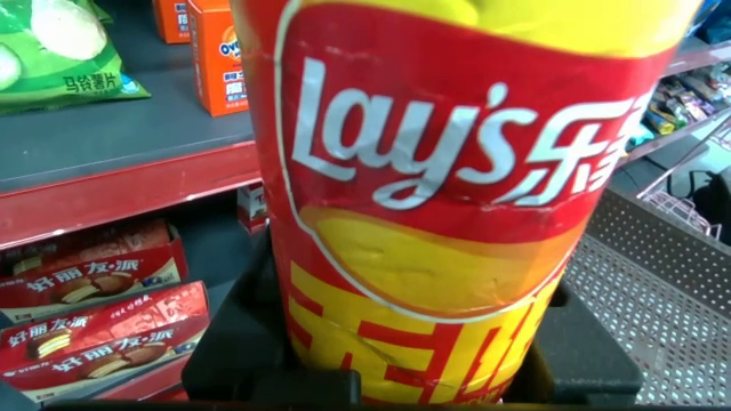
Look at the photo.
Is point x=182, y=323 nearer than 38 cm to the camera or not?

no

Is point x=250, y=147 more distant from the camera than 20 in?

no

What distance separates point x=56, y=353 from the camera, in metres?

0.485 m

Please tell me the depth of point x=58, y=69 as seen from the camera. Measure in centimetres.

29.9 cm

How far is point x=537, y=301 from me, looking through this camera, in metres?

0.063 m

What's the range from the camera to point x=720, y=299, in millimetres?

489 mm

